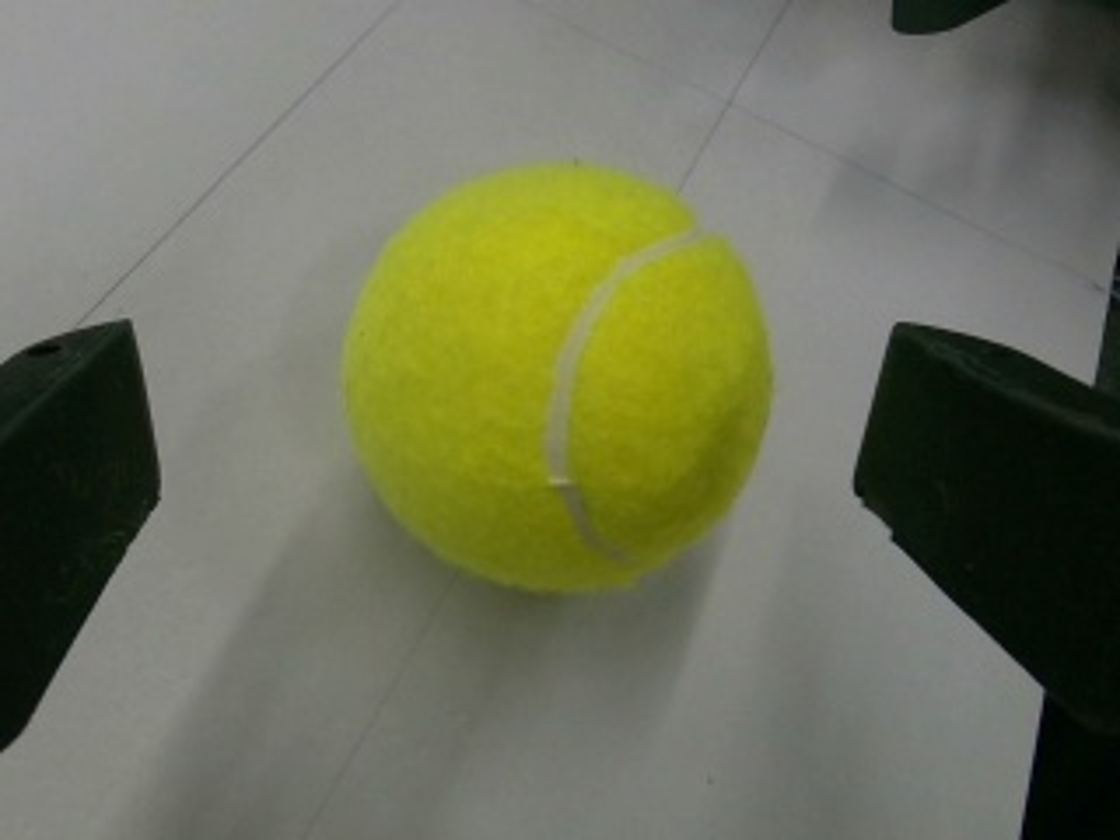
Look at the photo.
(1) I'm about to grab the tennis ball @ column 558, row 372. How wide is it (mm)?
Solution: roughly 60 millimetres
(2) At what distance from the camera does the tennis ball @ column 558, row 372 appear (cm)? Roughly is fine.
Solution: roughly 9 centimetres
